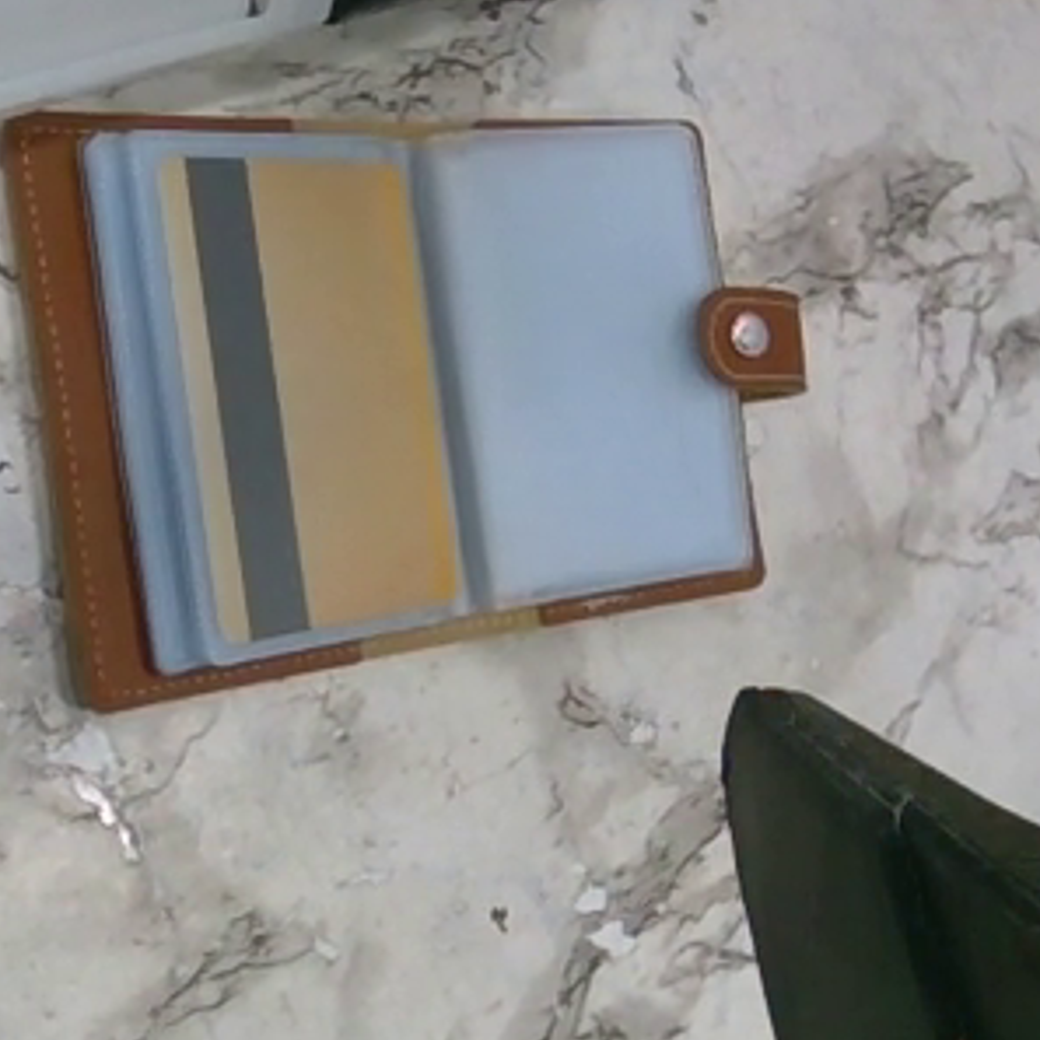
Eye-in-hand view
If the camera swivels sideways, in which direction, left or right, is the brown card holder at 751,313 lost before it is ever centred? left
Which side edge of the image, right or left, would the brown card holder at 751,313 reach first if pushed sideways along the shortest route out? right
